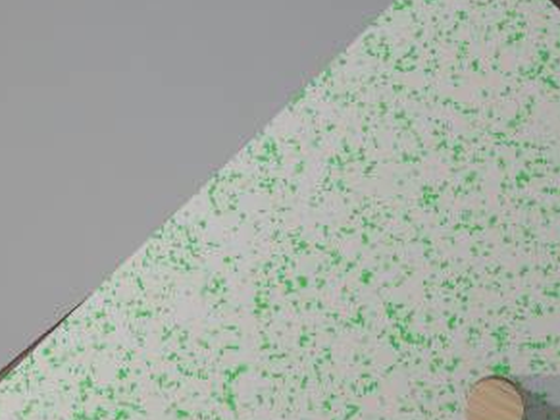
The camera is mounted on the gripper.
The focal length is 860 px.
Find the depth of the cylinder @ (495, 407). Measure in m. 0.357 meters
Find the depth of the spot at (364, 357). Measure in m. 0.404 meters
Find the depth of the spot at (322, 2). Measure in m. 1.372 meters
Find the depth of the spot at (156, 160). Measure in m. 1.404 meters
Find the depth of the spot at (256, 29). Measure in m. 1.392 meters
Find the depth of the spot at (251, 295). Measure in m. 0.421 meters
